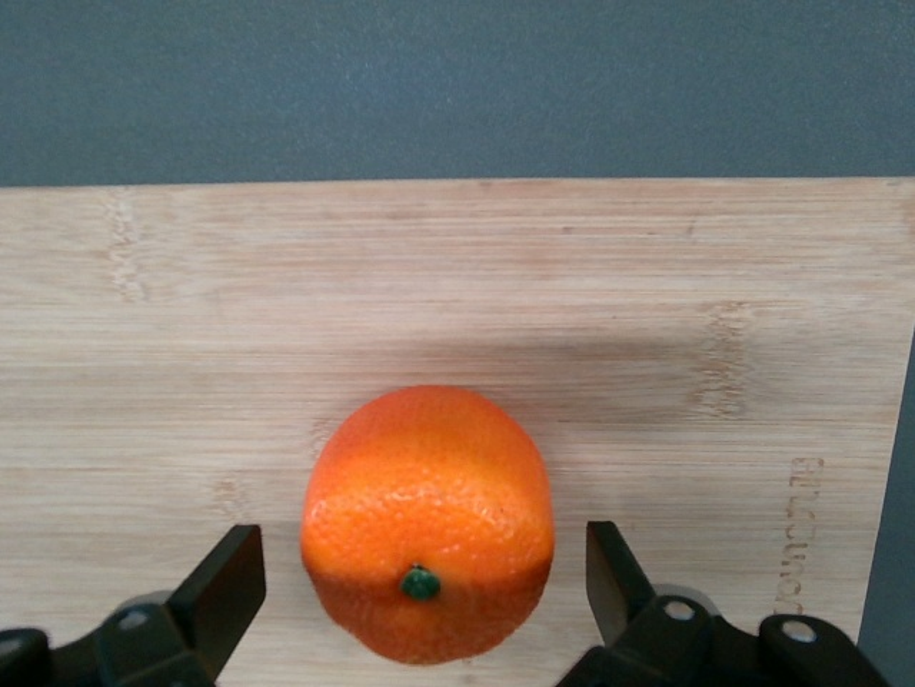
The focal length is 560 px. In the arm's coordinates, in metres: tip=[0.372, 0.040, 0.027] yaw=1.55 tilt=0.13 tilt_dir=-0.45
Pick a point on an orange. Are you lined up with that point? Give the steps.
Orange: pixel (426, 515)
Going straight down, the gripper lands at: (427, 559)
Error right in the image ≈ 0.004 m
Error up in the image ≈ 0.032 m
Image right, in the arm's axes = (cos(yaw), sin(yaw)) = (cos(1.55), sin(1.55)) = (0.021, 1.000)
Image up, in the arm's axes = (-sin(yaw), cos(yaw)) = (-1.000, 0.021)
Move = error right * image right + error up * image up = 0.004 * (0.021, 1.000) + 0.032 * (-1.000, 0.021) = (-0.032, 0.005) m
New position = tip + move = (0.372, 0.040) + (-0.032, 0.005) = (0.340, 0.045) m
Length of the move = sqrt((-0.032)^2 + 0.005^2) = 0.032 m
Lined up (within 0.02 m)? 0.032 >= 0.02, so no
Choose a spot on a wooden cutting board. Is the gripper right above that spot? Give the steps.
Wooden cutting board: pixel (694, 342)
Going straight down, the gripper lands at: (427, 559)
Error right in the image ≈ 0.080 m
Error up in the image ≈ 0.062 m
Image right, in the arm's axes = (cos(yaw), sin(yaw)) = (cos(1.55), sin(1.55)) = (0.021, 1.000)
Image up, in the arm's axes = (-sin(yaw), cos(yaw)) = (-1.000, 0.021)
Move = error right * image right + error up * image up = 0.080 * (0.021, 1.000) + 0.062 * (-1.000, 0.021) = (-0.060, 0.081) m
New position = tip + move = (0.372, 0.040) + (-0.060, 0.081) = (0.312, 0.121) m
Length of the move = sqrt((-0.060)^2 + 0.081^2) = 0.101 m
Lined up (within 0.02 m)? 0.101 >= 0.02, so no
